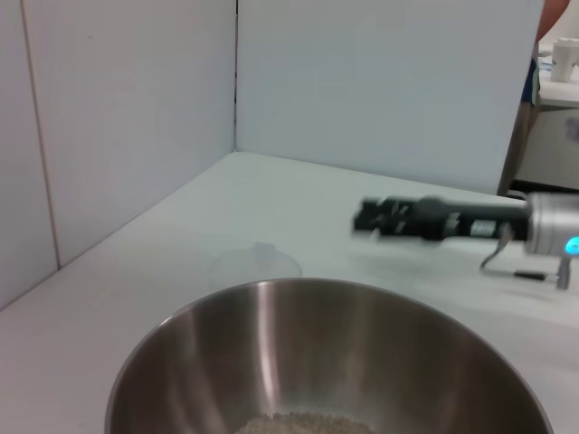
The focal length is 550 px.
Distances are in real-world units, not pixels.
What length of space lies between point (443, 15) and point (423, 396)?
1.697ft

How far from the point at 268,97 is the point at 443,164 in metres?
0.272

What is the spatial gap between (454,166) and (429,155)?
0.125 feet

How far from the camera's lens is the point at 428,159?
2.559 feet

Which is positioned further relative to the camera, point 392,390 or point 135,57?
point 135,57

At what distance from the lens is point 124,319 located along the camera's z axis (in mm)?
473

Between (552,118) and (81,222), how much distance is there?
55.66 inches

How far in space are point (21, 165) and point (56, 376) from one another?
6.87 inches

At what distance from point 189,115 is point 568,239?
464mm

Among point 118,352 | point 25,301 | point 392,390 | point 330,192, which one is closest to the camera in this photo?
point 392,390

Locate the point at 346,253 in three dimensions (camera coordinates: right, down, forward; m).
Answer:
(0.067, 0.037, 0.593)

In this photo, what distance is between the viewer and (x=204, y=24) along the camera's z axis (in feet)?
2.295

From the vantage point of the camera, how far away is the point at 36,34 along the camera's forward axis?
442 mm

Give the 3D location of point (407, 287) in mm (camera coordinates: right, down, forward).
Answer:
(121, 66, 540)

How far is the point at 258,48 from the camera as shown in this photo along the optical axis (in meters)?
0.795

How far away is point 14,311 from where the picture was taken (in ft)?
1.558

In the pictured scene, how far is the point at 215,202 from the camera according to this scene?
69.2cm

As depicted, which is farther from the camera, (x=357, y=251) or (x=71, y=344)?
(x=357, y=251)

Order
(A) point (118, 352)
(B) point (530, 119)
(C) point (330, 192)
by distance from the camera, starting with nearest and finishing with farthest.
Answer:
(A) point (118, 352) < (C) point (330, 192) < (B) point (530, 119)

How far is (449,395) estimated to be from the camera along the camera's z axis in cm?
34.6

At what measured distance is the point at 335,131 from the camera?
0.808 metres

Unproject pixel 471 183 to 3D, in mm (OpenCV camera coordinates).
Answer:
(263, -51, 774)

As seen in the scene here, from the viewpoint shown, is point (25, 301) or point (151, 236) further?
point (151, 236)
